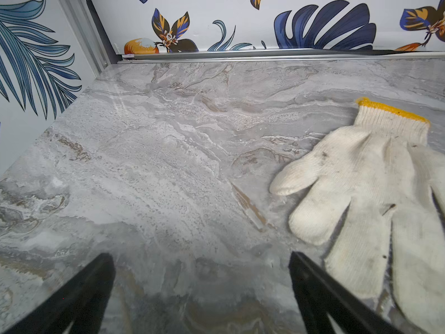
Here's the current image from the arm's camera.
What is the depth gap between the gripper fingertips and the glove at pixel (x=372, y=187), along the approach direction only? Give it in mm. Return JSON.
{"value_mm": 74}

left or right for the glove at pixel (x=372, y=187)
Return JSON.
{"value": "right"}

